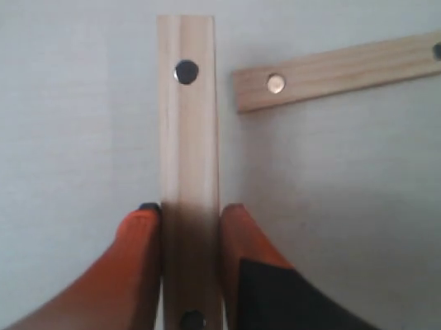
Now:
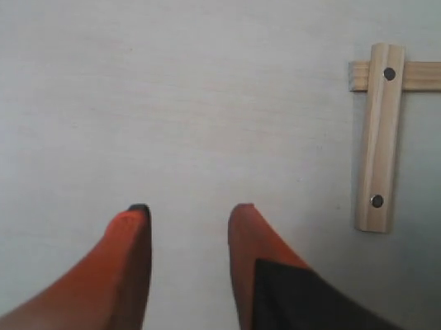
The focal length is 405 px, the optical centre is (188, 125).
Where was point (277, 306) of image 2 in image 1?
on the gripper
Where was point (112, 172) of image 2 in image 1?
out of view
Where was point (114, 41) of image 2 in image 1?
out of view
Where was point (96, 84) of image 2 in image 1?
out of view
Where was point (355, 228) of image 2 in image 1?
hidden
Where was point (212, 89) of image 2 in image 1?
[19, 132]
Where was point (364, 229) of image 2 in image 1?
hidden
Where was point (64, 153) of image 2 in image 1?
out of view
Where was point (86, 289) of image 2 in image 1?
on the gripper
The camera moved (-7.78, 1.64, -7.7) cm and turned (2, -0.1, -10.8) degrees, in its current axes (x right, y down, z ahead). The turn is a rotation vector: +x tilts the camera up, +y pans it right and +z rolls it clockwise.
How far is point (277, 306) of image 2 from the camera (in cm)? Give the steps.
In image 1: it moves with the camera, so can't triangulate
Depth ≈ 7.0 cm
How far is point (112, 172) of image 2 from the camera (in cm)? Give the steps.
In image 1: out of view, so can't triangulate
Depth ≈ 22.0 cm
